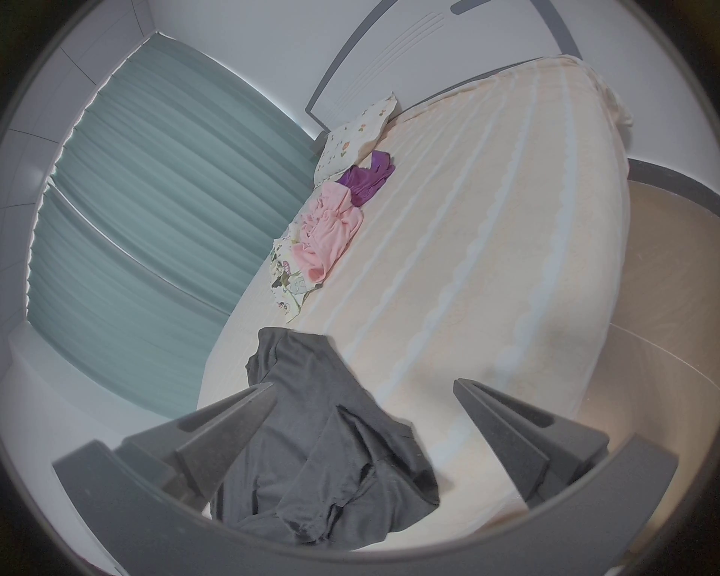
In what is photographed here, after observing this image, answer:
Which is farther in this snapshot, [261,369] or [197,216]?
[197,216]

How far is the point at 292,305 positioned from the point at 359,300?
0.658 ft

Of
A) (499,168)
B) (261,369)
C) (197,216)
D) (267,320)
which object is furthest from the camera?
(197,216)

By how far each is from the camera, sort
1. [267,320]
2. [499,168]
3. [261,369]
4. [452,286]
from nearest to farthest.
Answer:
[452,286] < [499,168] < [261,369] < [267,320]

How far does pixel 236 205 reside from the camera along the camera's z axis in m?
1.33

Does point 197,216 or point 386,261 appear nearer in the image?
point 386,261

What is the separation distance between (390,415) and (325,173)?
1.18m

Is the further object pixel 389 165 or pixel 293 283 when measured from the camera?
pixel 389 165

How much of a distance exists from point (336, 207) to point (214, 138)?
1.57 meters

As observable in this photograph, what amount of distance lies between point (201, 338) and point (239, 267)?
78.1 centimetres

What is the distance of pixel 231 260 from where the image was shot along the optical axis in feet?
4.72

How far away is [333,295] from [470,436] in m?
0.28

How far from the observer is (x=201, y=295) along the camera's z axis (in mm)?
1377

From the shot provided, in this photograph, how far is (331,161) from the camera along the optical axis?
89.7 cm

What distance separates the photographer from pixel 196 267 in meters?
1.30

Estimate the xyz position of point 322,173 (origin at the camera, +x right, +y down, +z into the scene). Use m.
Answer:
(-0.220, -0.679, 1.044)

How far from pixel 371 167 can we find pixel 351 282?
0.35 metres

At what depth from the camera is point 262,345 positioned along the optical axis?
41.6 centimetres

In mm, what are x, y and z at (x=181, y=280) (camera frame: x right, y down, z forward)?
(-1475, -64, 1259)

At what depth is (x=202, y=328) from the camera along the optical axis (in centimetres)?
145.4

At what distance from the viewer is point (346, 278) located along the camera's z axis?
33.5 centimetres

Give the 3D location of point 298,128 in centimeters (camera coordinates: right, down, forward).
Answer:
(-53.3, -138.3, 134.9)

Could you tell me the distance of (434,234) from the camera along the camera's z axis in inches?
9.31
